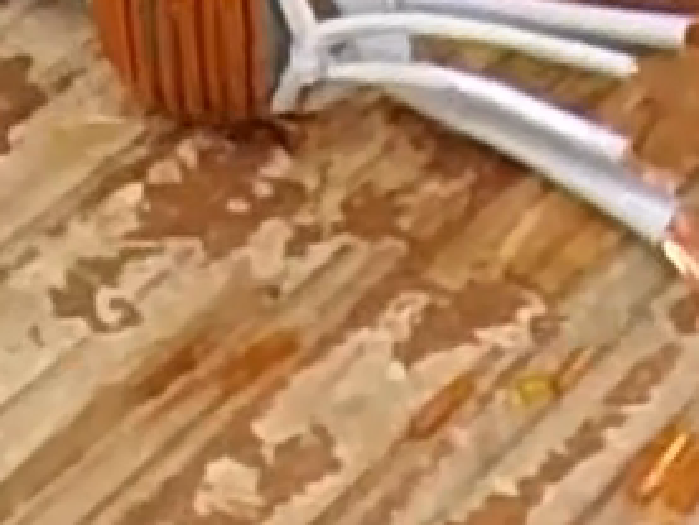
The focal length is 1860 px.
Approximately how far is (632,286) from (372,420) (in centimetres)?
8.6

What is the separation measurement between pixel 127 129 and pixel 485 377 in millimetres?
151

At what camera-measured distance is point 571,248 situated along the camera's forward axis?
1.758 feet

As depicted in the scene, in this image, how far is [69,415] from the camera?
50.8cm

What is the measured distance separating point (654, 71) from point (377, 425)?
157mm

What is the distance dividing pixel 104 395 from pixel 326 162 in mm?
105

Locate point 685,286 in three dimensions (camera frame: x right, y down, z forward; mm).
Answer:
(94, 7, 521)

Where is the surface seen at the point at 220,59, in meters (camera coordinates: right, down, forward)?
(-0.038, -0.060, 0.546)

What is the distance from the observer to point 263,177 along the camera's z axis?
564 mm

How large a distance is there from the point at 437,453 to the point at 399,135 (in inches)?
4.83

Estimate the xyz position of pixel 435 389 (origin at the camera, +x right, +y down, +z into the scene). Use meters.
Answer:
(0.023, 0.034, 0.505)

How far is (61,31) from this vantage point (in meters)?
0.619

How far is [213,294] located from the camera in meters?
0.533

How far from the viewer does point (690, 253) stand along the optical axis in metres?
0.528

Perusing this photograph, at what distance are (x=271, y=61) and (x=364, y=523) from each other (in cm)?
14.7

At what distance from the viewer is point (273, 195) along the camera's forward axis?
0.560 m

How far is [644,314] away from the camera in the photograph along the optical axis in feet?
1.698

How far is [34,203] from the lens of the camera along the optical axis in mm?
567
